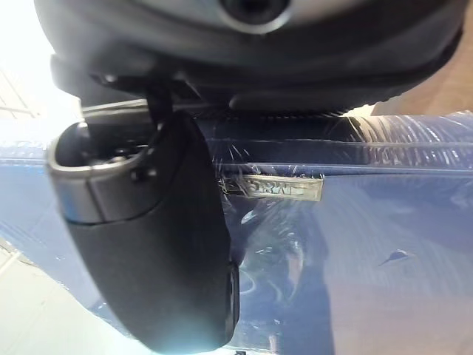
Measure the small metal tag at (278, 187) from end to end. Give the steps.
Physical size ≈ 3.6 cm
Edge pixels: (225, 184), (321, 190)
Apparent size = √((321 - 225)² + (190 - 184)²) = 96 px
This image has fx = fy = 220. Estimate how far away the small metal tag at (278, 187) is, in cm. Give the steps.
Depth = focal length · physical size / apparent size = 220 · 3.6 / 96 = 8.2 cm
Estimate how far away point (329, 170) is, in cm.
7.8
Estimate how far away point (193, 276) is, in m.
0.06
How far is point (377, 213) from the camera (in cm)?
7.9
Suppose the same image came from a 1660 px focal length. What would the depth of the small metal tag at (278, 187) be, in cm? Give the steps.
Depth = focal length · physical size / apparent size = 1660 · 3.6 / 96 = 62.2 cm
